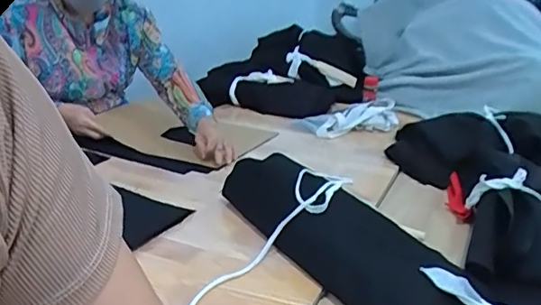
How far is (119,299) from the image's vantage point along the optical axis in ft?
0.986

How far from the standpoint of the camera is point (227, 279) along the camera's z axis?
72.5cm

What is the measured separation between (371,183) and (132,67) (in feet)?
2.175

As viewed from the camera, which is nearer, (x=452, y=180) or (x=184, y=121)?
(x=452, y=180)

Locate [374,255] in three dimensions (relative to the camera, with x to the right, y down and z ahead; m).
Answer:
(0.152, 0.151, 0.732)

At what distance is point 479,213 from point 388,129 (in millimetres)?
506

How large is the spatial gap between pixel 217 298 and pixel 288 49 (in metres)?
1.140

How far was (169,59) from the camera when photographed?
127.7cm

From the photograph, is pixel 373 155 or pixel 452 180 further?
pixel 373 155

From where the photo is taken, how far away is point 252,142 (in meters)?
1.438

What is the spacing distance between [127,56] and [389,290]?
0.881m

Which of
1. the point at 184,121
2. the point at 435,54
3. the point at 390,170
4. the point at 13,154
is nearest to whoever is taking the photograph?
the point at 13,154

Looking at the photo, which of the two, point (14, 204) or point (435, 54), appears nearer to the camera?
point (14, 204)

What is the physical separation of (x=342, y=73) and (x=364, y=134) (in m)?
0.332

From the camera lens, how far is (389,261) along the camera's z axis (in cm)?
71.4

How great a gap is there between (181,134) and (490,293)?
0.798 metres

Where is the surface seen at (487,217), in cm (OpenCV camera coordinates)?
(35.8, 10.7, 82.8)

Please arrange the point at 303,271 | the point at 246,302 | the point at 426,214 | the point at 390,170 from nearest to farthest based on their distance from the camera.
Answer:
the point at 246,302 < the point at 303,271 < the point at 426,214 < the point at 390,170

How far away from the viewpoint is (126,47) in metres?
1.243

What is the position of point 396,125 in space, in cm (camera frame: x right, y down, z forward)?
(33.4, -7.1, 133.1)

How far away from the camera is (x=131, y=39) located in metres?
1.244

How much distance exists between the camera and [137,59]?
1262 mm

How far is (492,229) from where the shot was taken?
78.5 cm
